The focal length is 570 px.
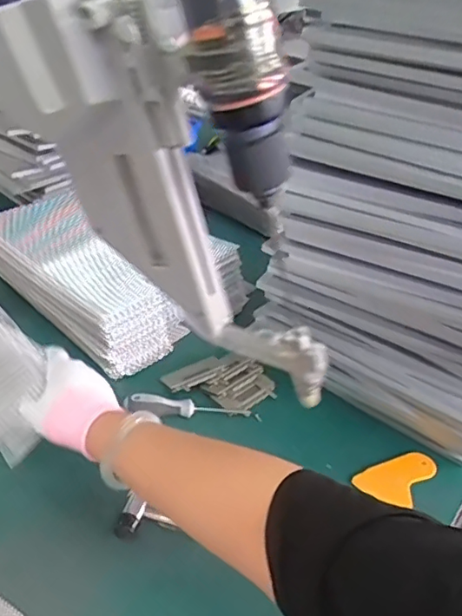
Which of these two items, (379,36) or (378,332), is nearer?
(379,36)

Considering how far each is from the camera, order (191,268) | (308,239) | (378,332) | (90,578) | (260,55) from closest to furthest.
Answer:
(260,55), (191,268), (90,578), (308,239), (378,332)

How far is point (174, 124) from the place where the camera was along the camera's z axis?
0.864 feet

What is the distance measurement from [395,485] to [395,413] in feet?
0.303

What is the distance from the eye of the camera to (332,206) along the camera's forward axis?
23.40 inches

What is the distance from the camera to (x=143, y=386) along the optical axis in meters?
0.775

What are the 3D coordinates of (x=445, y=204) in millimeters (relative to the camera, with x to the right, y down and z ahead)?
(198, -96, 543)

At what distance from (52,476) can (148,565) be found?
15.0cm

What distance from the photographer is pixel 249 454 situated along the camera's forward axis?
1.522 feet

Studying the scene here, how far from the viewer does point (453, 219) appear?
548 millimetres

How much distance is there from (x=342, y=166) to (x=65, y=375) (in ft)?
1.162

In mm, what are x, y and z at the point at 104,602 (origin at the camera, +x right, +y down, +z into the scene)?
(-120, 281, 531)

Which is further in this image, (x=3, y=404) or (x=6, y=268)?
(x=6, y=268)

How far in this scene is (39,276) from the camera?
31.86 inches

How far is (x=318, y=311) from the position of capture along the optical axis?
2.375 feet

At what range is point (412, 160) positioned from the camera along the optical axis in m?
0.532

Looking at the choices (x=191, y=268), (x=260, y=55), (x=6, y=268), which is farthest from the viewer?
(x=6, y=268)

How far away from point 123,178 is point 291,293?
1.513ft

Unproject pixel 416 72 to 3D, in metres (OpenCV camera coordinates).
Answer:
(0.155, -0.197, 0.493)

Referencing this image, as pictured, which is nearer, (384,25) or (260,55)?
(260,55)

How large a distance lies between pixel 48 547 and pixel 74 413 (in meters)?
0.143

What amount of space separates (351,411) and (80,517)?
37.2 centimetres

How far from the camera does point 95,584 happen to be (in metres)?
0.542
